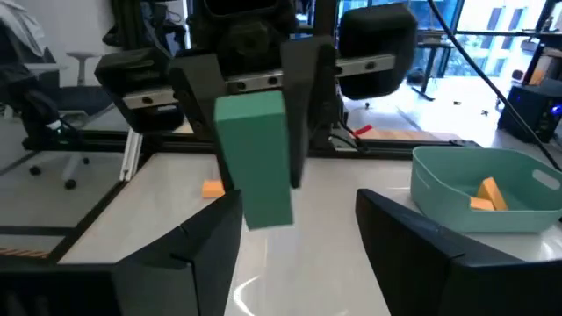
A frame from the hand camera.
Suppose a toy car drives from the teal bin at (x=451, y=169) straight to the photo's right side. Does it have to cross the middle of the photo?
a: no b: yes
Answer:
a
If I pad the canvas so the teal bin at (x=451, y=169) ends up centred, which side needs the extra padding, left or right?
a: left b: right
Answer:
b
